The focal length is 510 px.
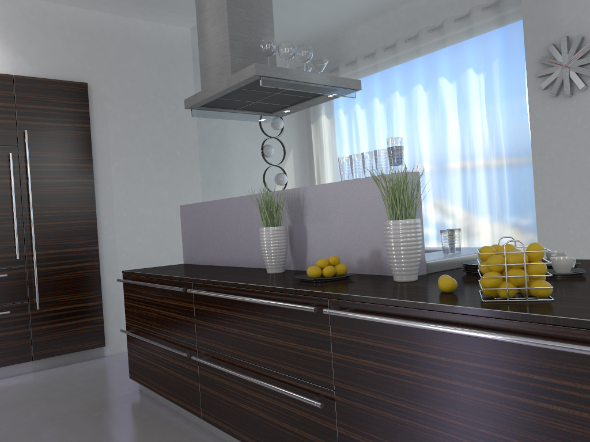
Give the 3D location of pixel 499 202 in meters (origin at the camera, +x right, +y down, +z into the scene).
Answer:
(2.00, -0.18, 5.00)

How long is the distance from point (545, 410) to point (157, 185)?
4364 millimetres

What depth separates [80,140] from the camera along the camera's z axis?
4569 millimetres

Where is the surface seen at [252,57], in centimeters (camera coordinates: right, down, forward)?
(-29, -110, 344)

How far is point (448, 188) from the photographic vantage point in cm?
548

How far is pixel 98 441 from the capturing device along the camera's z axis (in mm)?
2776

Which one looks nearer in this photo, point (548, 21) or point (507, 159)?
point (548, 21)

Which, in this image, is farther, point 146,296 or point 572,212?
point 572,212

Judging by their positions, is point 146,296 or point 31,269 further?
point 31,269

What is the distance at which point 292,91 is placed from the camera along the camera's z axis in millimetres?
3615

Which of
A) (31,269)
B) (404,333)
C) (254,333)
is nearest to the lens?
(404,333)

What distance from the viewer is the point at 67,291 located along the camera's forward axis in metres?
4.45

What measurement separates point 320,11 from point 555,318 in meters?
5.34

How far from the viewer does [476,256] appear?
8.06 feet

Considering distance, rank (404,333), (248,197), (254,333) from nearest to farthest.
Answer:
(404,333), (254,333), (248,197)

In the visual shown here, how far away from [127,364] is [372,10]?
4.62m

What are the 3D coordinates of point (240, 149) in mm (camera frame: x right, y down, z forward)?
(-712, -931, 6683)

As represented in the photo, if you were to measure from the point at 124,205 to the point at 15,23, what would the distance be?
178 cm

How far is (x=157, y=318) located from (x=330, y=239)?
4.26 feet

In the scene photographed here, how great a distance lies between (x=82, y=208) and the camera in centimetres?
456

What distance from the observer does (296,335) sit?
6.69 ft

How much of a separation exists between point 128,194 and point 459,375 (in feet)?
13.3

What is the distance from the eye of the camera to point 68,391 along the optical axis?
12.1ft
